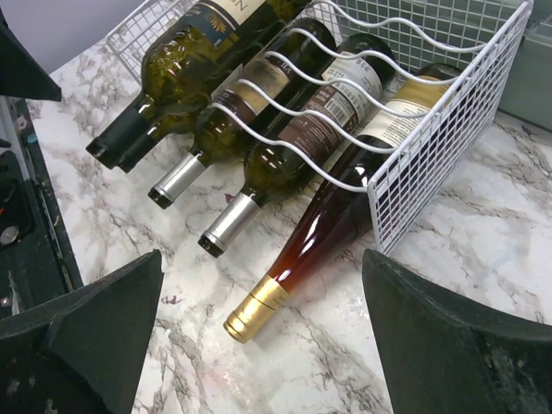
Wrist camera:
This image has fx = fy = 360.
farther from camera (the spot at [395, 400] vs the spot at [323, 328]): The spot at [323, 328].
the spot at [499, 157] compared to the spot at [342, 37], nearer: The spot at [499, 157].
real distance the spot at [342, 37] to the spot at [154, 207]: 32.1cm.
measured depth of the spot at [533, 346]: 4.9cm.
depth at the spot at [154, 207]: 47.1cm.
